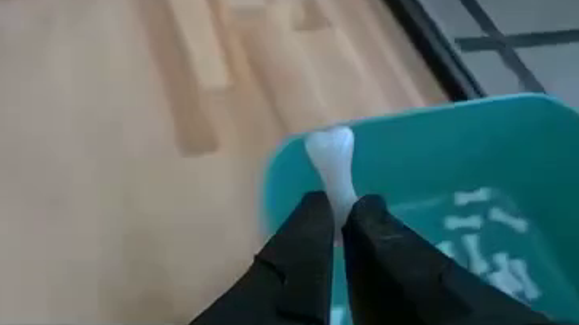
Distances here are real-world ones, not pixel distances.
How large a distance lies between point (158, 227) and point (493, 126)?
0.203m

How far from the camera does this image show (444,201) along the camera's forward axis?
0.331 m

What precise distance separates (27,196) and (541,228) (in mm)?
308

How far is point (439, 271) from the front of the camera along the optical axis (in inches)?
2.85

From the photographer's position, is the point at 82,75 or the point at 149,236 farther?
the point at 82,75

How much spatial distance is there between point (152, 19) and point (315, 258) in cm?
35.3

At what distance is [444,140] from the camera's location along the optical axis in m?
0.298

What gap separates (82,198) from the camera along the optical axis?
295mm

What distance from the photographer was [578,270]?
310 mm

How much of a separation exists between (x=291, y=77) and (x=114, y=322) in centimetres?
20.5

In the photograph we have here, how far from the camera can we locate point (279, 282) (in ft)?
0.226

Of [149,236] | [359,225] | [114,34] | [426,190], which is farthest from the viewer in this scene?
[114,34]

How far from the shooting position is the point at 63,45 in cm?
35.8

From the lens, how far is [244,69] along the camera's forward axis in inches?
14.83

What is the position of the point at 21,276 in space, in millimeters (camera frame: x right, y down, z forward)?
(-135, 57, 265)

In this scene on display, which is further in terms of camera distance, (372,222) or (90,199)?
(90,199)

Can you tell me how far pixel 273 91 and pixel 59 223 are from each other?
0.164 metres

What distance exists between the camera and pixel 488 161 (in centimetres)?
32.7

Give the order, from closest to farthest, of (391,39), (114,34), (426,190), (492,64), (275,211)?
(275,211), (426,190), (114,34), (391,39), (492,64)

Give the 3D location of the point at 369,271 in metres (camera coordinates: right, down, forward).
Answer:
(0.013, 0.018, 0.084)

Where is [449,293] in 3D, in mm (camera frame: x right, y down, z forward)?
(20, 17, 67)

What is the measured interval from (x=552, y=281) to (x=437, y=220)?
7.6 centimetres

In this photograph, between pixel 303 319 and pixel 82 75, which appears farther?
pixel 82 75
